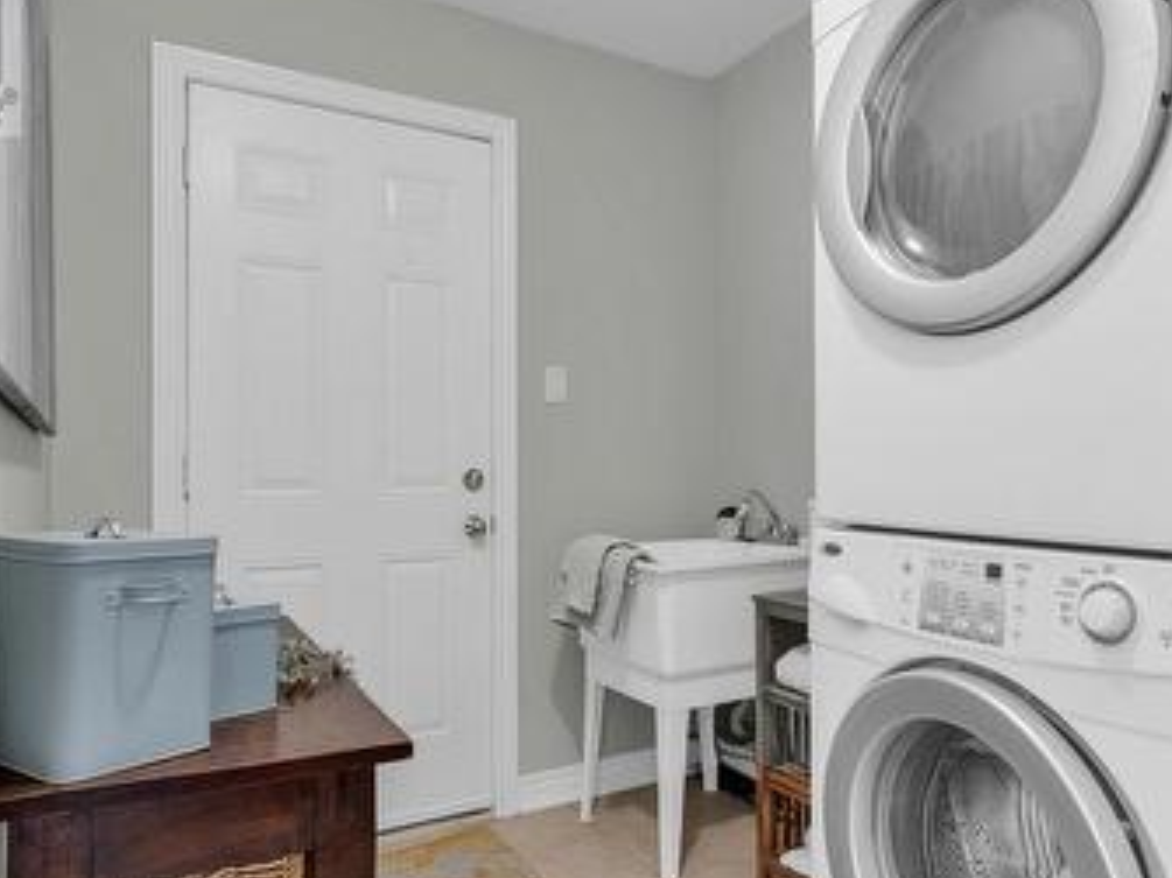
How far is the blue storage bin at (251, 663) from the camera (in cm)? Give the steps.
Opposite edges: (248, 604), (244, 716)
True size ~ 13.0 cm
Size in pixels = sqrt((248 - 244)**2 + (716 - 604)**2) = 112 px
Focal length ~ 910 px
Distance from the camera = focal length * true size / size in pixels = 910 * 13.0 / 112 = 105.6 cm
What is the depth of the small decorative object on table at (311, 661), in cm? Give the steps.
Opposite edges: (293, 620), (293, 704)
True size ~ 11.4 cm
Size in pixels = 704 - 620 = 84 px
Distance from the camera = focal length * true size / size in pixels = 910 * 11.4 / 84 = 123.5 cm
